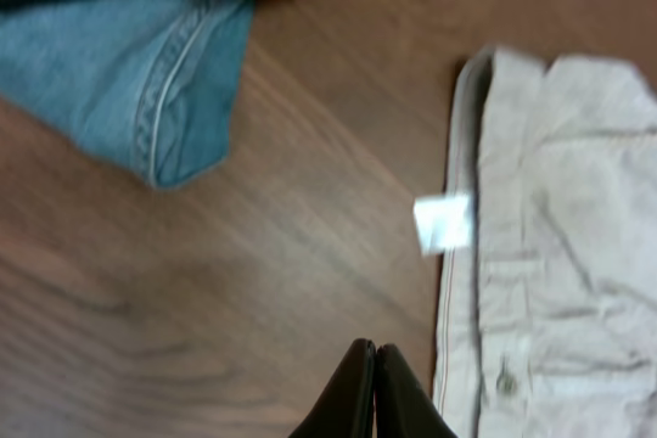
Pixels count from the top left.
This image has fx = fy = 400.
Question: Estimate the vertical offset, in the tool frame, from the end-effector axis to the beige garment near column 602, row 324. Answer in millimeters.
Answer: down: 158 mm

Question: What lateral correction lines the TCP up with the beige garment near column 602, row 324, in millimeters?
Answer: right: 194 mm

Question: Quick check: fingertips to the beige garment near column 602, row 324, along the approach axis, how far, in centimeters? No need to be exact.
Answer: 19 cm

